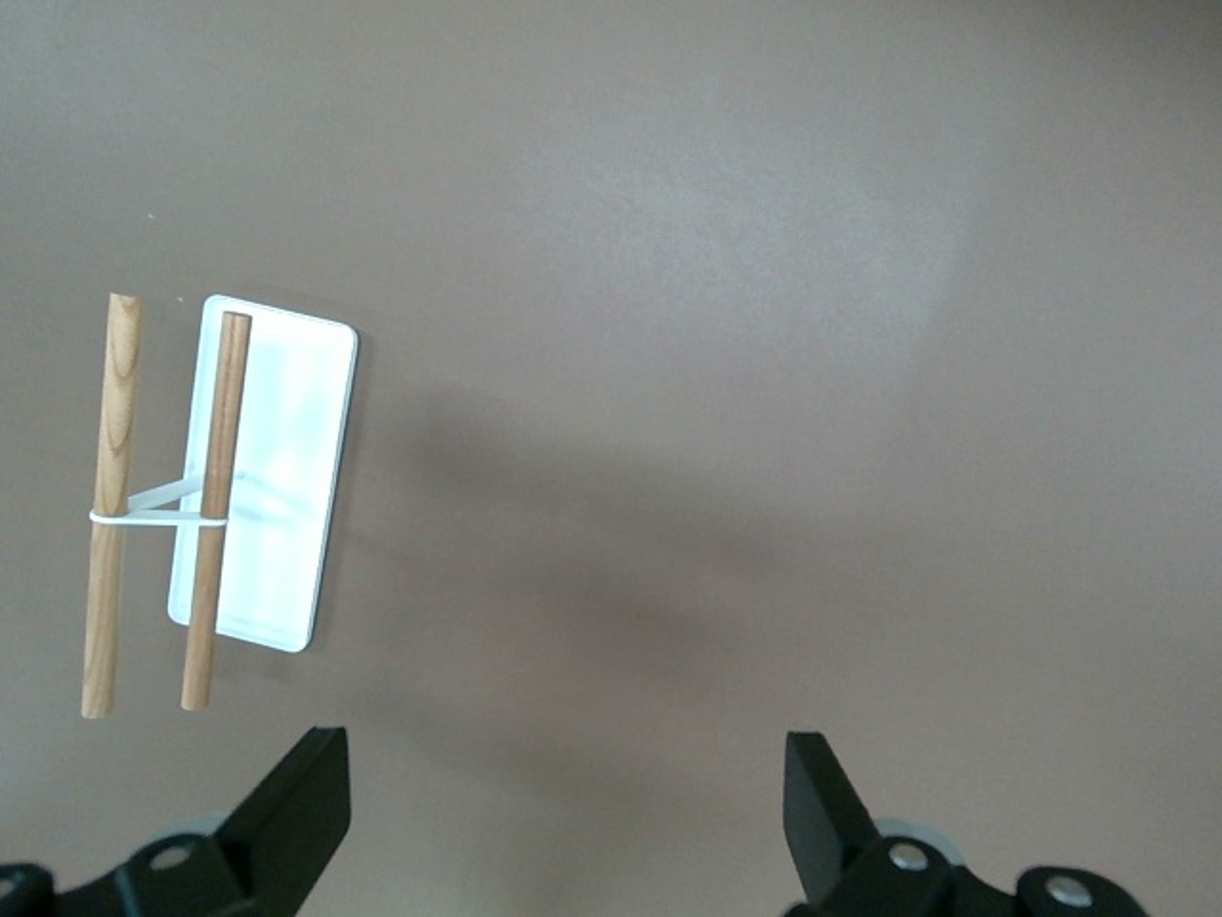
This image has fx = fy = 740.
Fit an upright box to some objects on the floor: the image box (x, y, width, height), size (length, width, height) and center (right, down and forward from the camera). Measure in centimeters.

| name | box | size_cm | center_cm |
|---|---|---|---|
| wooden stick rack | [82, 294, 275, 424] | [24.2, 11.2, 14.1] | [-25.3, 2.4, 45.4] |

